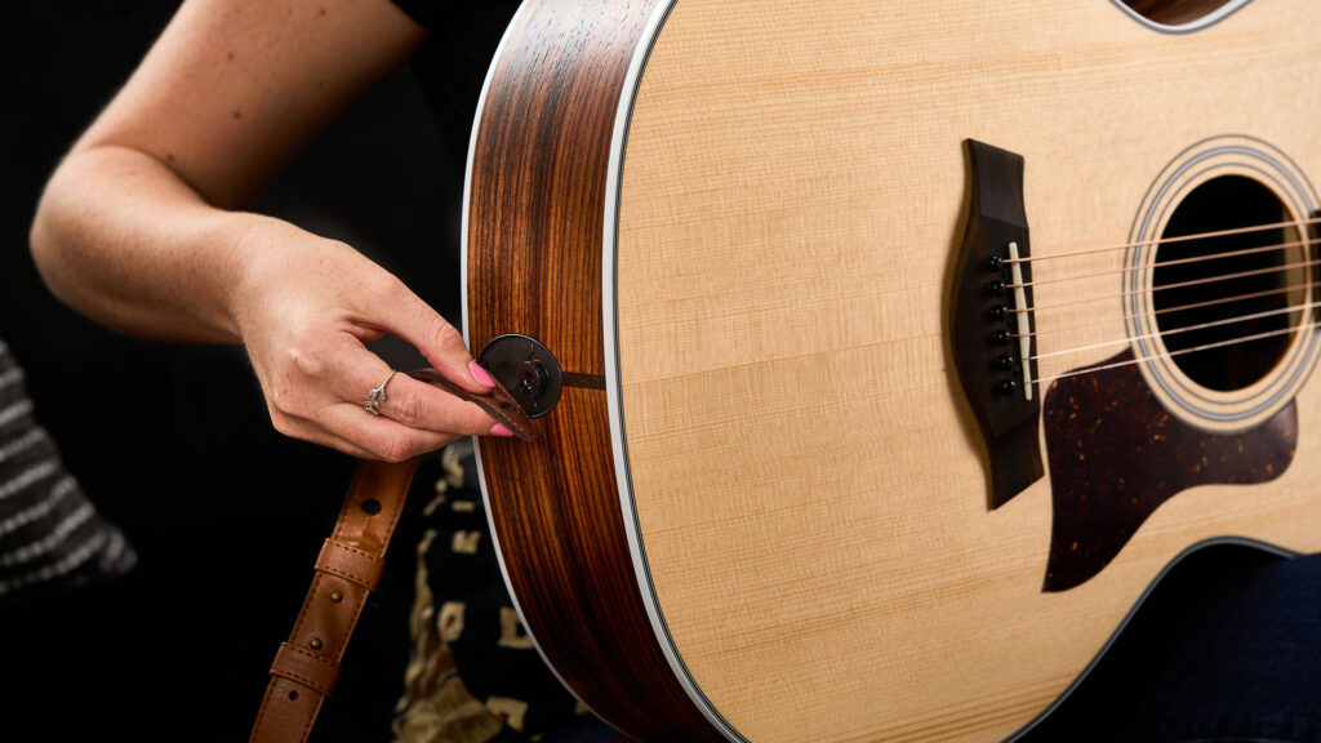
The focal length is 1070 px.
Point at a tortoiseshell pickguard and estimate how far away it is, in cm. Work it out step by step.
Position in the image: (1135, 462)
Edges: (1053, 490), (1294, 406)
Size in the image = sqrt((1294 - 1053)**2 + (490 - 406)**2) = 255 px
Real size ~ 12.9 cm
Depth = focal length * real size / size in the image = 1070 * 12.9 / 255 = 54.1 cm
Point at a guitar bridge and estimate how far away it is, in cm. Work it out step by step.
Position in the image: (997, 321)
Edges: (987, 145), (1008, 498)
Size in the image = sqrt((1008 - 987)**2 + (498 - 145)**2) = 354 px
Real size ~ 16.5 cm
Depth = focal length * real size / size in the image = 1070 * 16.5 / 354 = 49.9 cm
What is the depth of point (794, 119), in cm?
45.7
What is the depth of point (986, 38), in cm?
50.3
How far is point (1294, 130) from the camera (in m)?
0.596
